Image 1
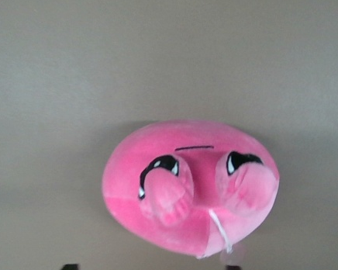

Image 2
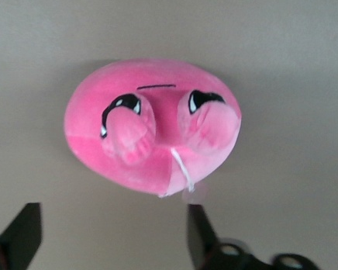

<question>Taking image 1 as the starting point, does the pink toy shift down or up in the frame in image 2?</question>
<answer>up</answer>
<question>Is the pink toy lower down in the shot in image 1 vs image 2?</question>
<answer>yes</answer>
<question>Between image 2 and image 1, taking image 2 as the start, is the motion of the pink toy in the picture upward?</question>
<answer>no</answer>
